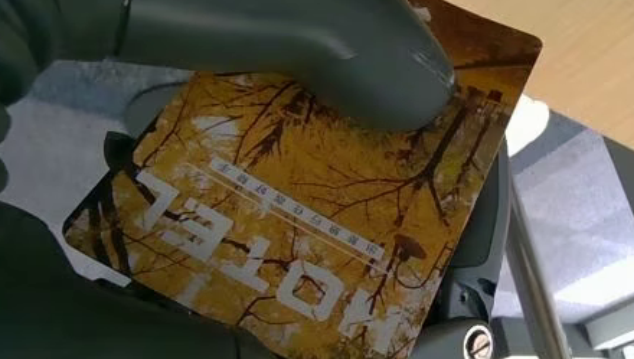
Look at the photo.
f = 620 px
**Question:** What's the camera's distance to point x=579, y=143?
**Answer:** 172.2 cm.

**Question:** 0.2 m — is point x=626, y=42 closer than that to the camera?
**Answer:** No.

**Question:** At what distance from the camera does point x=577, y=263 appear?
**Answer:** 253.8 cm.

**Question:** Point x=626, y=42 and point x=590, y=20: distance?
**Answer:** 2.9 cm.

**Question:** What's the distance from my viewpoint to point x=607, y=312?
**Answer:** 321.0 cm.

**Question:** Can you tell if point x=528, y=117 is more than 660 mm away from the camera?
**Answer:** Yes.

